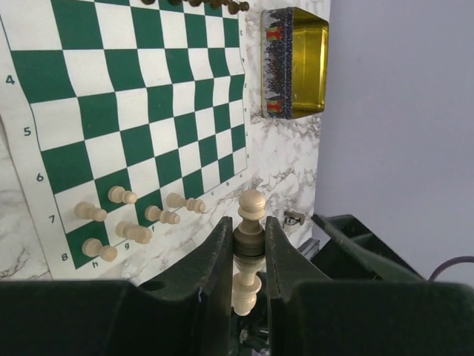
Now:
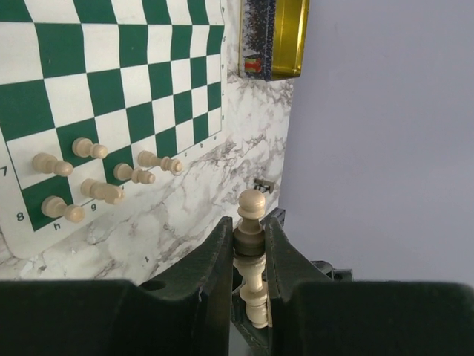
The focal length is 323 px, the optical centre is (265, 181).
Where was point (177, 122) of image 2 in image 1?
[203, 164]
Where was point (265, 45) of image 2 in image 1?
[285, 87]
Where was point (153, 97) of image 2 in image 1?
[180, 145]
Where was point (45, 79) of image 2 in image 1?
[86, 140]
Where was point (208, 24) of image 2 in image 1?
[229, 75]
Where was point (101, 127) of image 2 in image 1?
[133, 175]
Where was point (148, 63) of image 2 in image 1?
[174, 116]
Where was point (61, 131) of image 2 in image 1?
[99, 182]
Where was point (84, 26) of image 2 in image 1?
[117, 93]
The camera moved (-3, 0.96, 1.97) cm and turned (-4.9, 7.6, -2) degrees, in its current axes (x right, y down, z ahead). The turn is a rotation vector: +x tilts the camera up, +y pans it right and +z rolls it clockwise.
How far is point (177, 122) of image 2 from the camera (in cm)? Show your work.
Match in image 1: (203, 164)
Lens distortion: small
With the camera's turn undone = (203, 164) rotated by (4.9, -7.6, 2) degrees = (158, 132)
Disparity in x = 158 - 177 = -19 px
Pixels from centre = 158 - 265 = -107 px
Depth = (focal length × move right - pixels from centre × move ahead) / disparity = (323 × (-3) - (-107) × 1.97) / (-19) = (-969 - (-210.79)) / (-19) = -758.21 / (-19) = 39.9 cm
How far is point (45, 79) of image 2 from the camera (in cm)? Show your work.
Match in image 1: (86, 140)
Lens distortion: small
With the camera's turn undone = (86, 140) rotated by (4.9, -7.6, 2) degrees = (24, 99)
Disparity in x = 24 - 45 = -21 px
Pixels from centre = 24 - 265 = -241 px
Depth = (focal length × move right - pixels from centre × move ahead) / disparity = (323 × (-3) - (-241) × 1.97) / (-21) = (-969 - (-474.77)) / (-21) = -494.23 / (-21) = 23.5 cm
